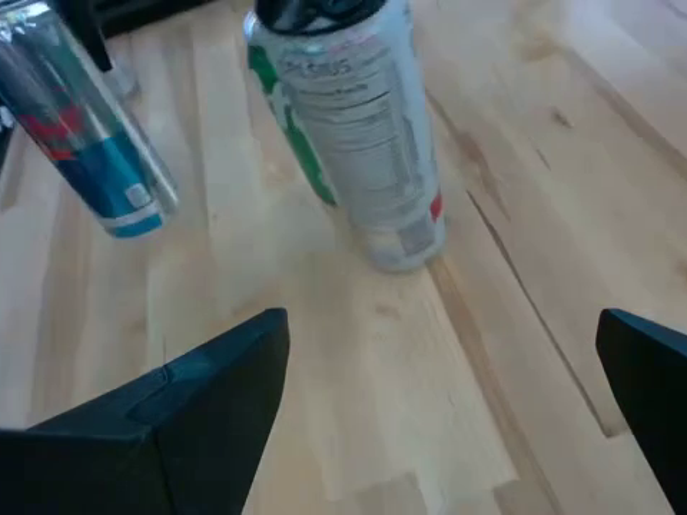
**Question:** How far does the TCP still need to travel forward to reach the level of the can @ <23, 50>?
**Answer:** 0.145 meters.

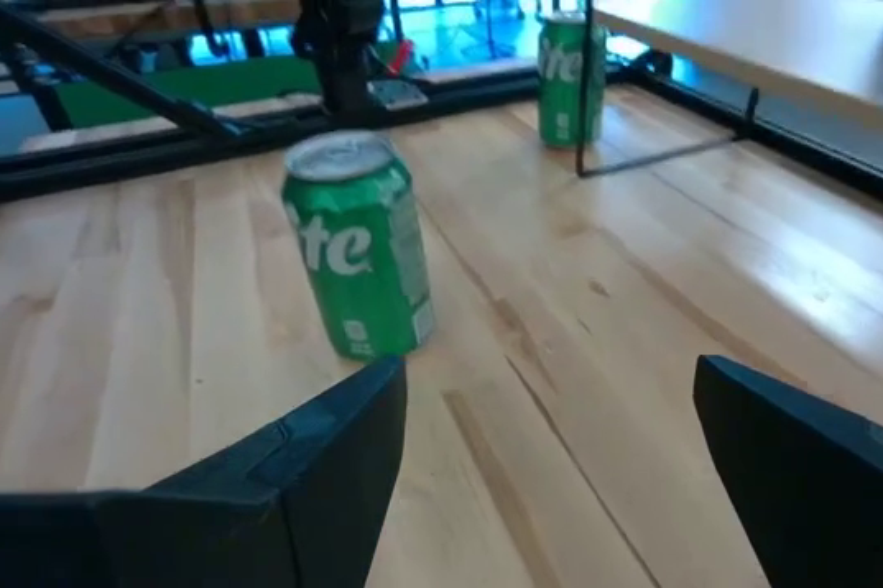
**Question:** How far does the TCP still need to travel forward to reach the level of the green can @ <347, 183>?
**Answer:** 0.155 meters.

